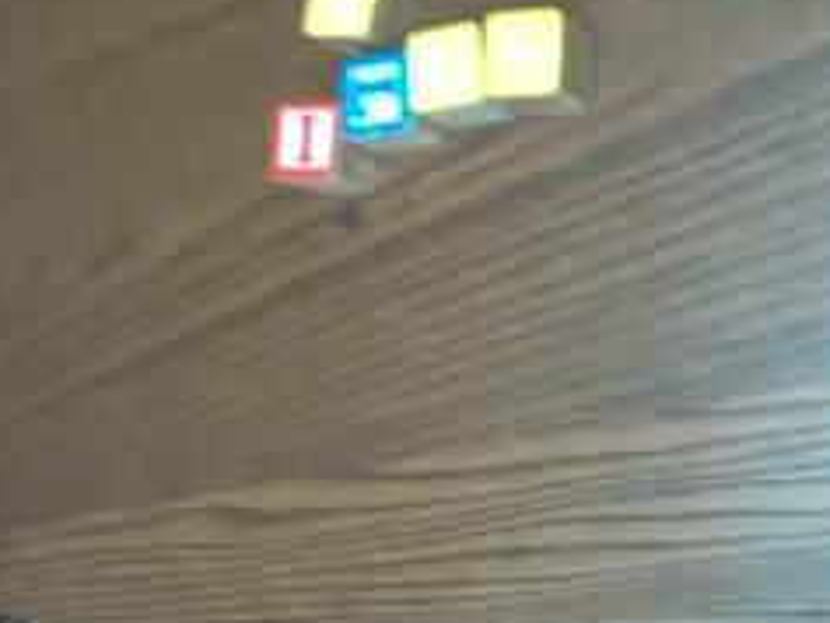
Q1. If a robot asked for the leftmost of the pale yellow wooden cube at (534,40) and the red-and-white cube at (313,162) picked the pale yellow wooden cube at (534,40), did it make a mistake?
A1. Yes

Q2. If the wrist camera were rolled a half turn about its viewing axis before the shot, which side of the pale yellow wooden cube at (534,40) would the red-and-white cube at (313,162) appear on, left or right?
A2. Right

